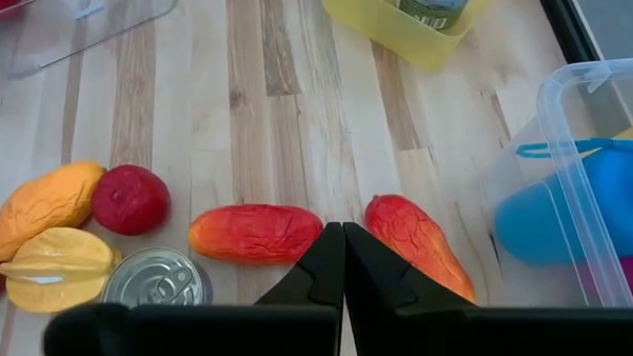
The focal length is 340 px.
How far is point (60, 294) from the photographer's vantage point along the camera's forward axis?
0.282 metres

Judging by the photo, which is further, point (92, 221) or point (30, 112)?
point (30, 112)

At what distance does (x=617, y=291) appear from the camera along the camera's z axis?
0.186m

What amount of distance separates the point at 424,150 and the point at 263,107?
185 millimetres

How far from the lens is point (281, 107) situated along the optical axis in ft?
1.282

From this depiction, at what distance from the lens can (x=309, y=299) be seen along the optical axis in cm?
6.0

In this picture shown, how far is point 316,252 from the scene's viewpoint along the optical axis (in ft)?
0.268

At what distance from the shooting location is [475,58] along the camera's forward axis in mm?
414

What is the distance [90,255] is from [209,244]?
0.105 m

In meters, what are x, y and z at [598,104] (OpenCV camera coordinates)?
(0.203, -0.053, 0.248)

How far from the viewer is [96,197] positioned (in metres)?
0.304

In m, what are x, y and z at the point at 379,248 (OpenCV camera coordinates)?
(0.016, 0.017, 0.085)

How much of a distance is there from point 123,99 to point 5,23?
203 millimetres

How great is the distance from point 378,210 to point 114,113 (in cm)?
31.6

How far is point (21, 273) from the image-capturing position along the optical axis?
0.936 feet

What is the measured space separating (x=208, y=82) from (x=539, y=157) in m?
0.346

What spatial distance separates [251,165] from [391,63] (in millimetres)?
206

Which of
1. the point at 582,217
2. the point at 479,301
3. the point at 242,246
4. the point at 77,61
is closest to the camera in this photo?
the point at 582,217

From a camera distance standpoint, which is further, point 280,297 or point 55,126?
point 55,126

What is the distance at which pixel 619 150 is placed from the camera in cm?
22.2

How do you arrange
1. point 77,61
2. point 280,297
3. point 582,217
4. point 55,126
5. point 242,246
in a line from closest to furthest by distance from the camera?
point 280,297 < point 582,217 < point 242,246 < point 55,126 < point 77,61

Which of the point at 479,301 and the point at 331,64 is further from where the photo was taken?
the point at 331,64

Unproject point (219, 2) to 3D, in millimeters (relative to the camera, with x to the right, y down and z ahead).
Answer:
(-126, -228, 441)
